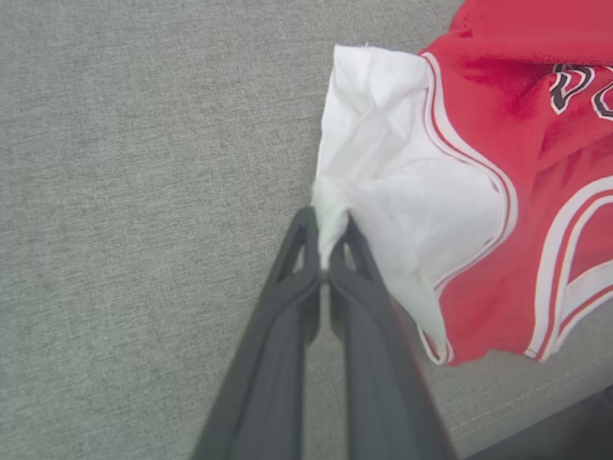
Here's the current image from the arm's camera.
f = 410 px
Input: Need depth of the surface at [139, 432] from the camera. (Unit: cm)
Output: 18.0
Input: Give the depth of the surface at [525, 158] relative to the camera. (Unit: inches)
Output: 7.9
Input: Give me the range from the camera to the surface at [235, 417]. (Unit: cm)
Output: 5.8
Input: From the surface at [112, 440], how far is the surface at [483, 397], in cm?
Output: 16.9
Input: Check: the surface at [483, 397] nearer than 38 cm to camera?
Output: Yes
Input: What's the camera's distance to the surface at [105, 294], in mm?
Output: 186
